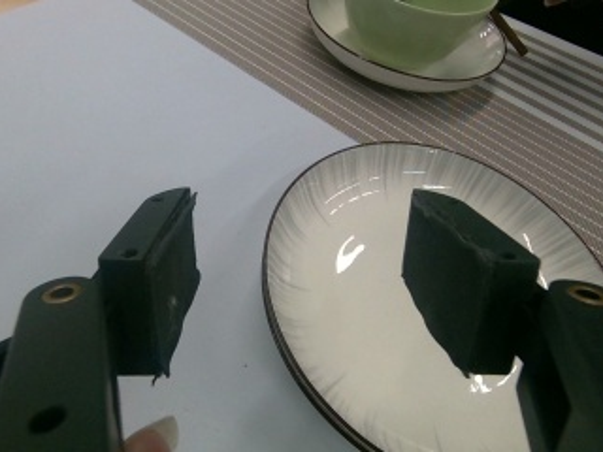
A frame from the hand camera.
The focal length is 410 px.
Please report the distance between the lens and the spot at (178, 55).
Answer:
About 33.1 centimetres
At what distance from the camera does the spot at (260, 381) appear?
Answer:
About 19.7 centimetres
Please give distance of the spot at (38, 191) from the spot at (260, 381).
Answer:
About 17.2 centimetres
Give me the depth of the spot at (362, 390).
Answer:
About 18.9 centimetres
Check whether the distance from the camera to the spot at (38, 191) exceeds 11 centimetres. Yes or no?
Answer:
Yes
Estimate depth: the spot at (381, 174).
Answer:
About 25.6 centimetres
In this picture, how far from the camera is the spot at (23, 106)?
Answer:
About 26.9 centimetres
